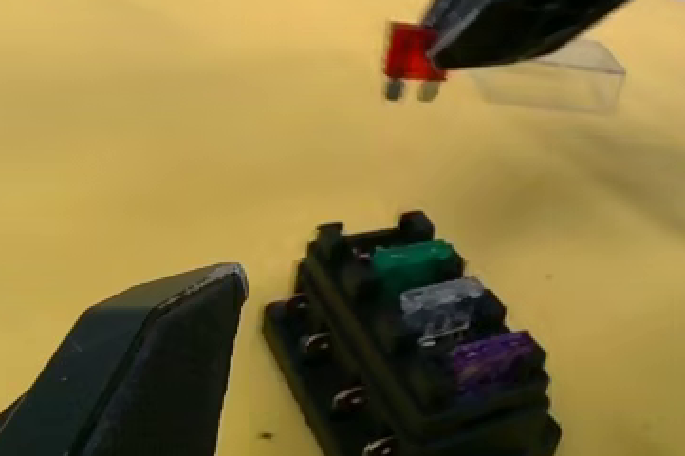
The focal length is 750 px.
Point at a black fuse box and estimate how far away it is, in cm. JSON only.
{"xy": [420, 392], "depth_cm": 14.5}
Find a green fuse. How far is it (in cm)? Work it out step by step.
Location: (407, 266)
Opposite edges: (375, 272), (450, 261)
Apparent size = √((450 - 375)² + (272 - 261)²) = 76 px
Real size ≈ 1.8 cm
Depth = focal length × real size / apparent size = 750 × 1.8 / 76 = 17.8 cm
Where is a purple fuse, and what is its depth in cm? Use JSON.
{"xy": [482, 363], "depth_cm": 14.4}
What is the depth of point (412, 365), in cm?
15.0
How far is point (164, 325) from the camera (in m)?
0.076
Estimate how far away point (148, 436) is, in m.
0.071
